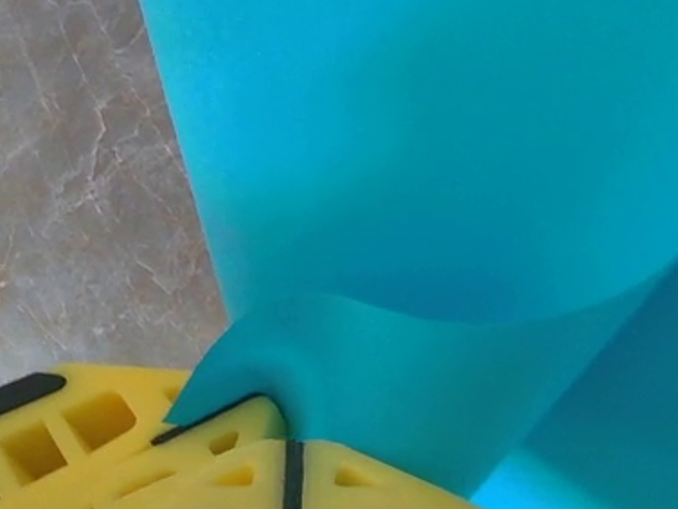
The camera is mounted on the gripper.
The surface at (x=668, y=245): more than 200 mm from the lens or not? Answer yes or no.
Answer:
no
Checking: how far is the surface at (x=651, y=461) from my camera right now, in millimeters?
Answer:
82 mm
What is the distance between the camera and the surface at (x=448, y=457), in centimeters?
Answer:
9.8 cm
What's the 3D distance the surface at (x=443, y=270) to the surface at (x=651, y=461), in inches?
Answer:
1.3 in
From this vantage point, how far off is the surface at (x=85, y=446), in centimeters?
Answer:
11.6 cm
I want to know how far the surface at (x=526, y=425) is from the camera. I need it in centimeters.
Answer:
9.0 cm
